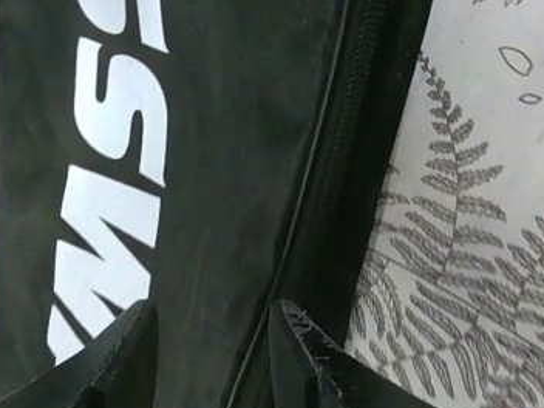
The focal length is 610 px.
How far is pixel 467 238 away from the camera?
0.479ft

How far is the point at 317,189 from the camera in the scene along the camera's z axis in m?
0.16

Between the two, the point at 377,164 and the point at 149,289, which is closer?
the point at 377,164

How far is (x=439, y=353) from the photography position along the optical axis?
15.0 centimetres

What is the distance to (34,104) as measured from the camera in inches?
9.09

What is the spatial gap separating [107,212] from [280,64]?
8.7 centimetres

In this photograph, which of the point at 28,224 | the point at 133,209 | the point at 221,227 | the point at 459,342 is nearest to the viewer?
the point at 459,342

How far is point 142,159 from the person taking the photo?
200 mm

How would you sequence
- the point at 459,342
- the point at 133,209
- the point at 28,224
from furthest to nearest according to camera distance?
1. the point at 28,224
2. the point at 133,209
3. the point at 459,342

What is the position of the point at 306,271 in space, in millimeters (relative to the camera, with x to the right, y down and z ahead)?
(9, 18, 164)

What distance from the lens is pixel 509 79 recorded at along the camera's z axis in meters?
0.14

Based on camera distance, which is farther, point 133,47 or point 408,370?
point 133,47

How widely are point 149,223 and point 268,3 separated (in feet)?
0.26

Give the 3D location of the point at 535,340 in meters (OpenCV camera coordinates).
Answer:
(0.058, 0.030, 0.137)

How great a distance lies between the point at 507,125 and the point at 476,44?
2.0 centimetres

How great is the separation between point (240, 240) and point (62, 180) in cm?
8.7

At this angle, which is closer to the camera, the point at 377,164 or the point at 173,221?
the point at 377,164

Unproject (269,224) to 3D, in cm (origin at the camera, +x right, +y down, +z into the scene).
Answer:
(-0.1, 0.6, 16.9)

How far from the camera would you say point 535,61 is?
0.453 feet

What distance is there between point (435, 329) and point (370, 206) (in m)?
0.04

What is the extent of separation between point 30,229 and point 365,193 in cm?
14.4

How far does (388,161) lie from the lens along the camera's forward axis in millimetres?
157

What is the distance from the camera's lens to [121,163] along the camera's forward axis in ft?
0.68
